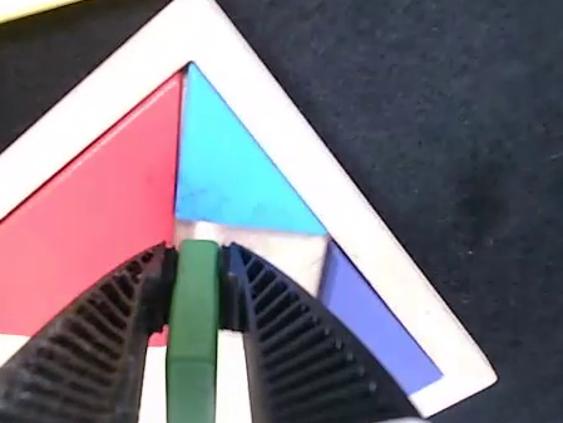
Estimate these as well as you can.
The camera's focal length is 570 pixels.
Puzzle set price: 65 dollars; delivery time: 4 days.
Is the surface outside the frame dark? Yes, the surface around the frame is dark.
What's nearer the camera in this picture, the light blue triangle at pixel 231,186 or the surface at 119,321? surface at 119,321
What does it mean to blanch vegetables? Boil briefly, then chill quickly.
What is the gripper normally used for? It is used for grasping and moving objects.
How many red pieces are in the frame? There is one red piece in the frame.
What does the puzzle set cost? The puzzle set costs 65 dollars.
